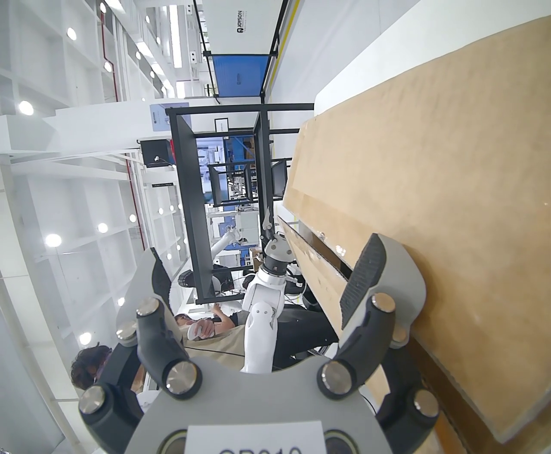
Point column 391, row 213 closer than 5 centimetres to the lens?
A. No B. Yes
A. No
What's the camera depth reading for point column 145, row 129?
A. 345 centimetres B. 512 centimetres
A. 345 centimetres
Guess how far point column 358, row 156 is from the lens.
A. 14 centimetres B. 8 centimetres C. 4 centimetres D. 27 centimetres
A. 14 centimetres
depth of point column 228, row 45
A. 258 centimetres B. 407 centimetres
A. 258 centimetres
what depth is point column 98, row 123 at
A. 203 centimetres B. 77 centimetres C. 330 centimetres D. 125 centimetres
C. 330 centimetres
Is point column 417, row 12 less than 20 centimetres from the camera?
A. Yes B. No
B. No
